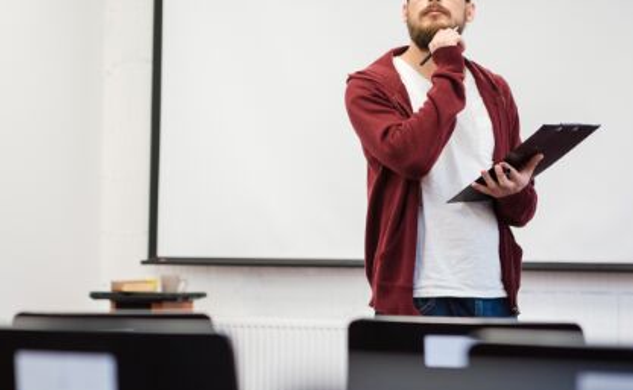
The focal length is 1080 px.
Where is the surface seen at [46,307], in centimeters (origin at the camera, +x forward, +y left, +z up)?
(443, 111, -46)

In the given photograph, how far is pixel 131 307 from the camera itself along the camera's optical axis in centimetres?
436

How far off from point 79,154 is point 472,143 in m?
2.71

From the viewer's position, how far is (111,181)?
488 centimetres

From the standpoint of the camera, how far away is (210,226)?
4667mm

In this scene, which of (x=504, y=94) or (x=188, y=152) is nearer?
(x=504, y=94)

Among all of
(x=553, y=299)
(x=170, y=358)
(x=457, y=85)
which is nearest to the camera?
(x=170, y=358)

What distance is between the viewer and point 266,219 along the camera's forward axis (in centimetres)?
461

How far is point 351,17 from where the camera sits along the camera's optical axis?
15.0 feet

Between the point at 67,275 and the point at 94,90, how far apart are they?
858 millimetres

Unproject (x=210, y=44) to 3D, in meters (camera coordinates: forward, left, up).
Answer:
(4.71, 0.46, 0.66)

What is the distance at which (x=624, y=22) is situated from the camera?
4.26m

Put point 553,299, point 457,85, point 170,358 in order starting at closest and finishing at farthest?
point 170,358 < point 457,85 < point 553,299

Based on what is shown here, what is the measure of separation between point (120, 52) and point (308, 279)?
1358 mm

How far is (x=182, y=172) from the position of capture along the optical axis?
470 cm

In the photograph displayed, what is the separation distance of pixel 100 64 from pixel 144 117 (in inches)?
13.1

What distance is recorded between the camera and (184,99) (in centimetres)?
472

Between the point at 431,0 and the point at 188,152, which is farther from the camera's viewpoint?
the point at 188,152

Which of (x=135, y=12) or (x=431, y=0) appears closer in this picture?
(x=431, y=0)

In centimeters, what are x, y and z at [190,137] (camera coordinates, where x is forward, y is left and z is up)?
(470, 55, 25)

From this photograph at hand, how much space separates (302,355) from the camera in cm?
446

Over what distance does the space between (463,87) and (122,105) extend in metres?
2.86
